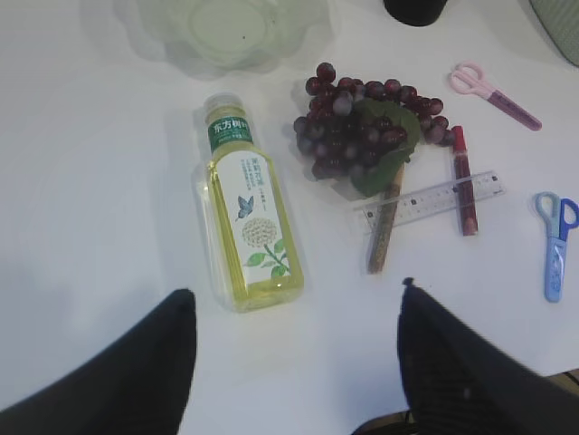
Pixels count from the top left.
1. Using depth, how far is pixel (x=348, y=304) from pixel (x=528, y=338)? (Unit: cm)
~17 cm
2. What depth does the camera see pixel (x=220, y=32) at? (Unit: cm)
~52 cm
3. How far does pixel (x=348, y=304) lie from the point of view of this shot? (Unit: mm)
~411 mm
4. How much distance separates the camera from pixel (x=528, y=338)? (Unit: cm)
~42 cm
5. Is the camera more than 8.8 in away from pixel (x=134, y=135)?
yes
